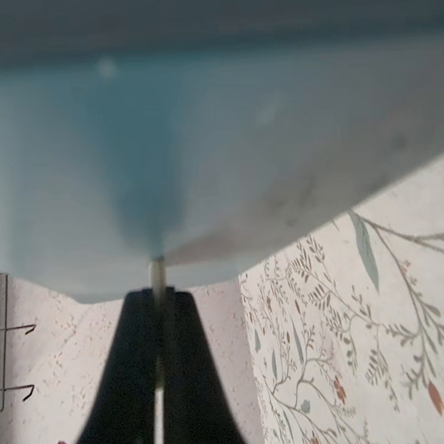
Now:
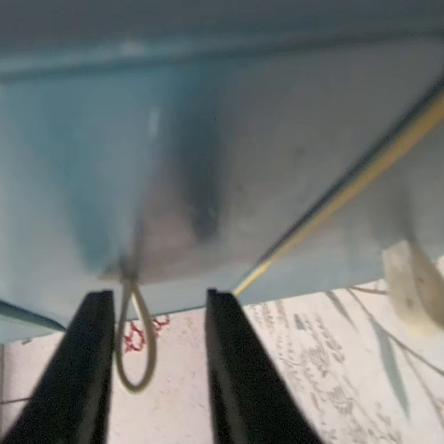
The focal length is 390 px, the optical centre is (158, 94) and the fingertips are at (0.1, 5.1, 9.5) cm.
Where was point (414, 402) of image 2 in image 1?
[382, 272]
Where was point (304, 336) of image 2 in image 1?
[290, 250]
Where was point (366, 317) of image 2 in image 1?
[347, 212]
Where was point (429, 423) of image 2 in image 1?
[395, 286]
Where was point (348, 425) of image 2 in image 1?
[326, 317]
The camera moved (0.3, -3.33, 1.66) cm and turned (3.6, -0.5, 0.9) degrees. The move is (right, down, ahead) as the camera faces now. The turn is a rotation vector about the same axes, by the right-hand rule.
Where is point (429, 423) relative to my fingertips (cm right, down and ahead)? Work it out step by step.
Same point in image 1: (395, 286)
Lens distortion: small
With the camera's turn undone = (395, 286) rotated by (-3.6, 0.5, -0.9) degrees = (411, 315)
Parallax in y = 315 - 423 = -108 px
Pixels from centre = 315 - 94 = 221 px
Depth = (focal length · move down - pixels from centre · move ahead) / parallax = (390 · (-3.33) - 221 · 1.66) / (-108) = (-1298.7 - 366.86) / (-108) = -1665.56 / (-108) = 15.4 cm
Right of the camera ≈ 10.7 cm
Down from the camera ≈ 12.1 cm
Offset = (right, down, depth) - fingertips = (10.7, 12.1, 15.4) - (0.1, 5.1, 9.5) = (10.6, 7.0, 5.9) cm
If I closed now, would that point be between the fingertips? no
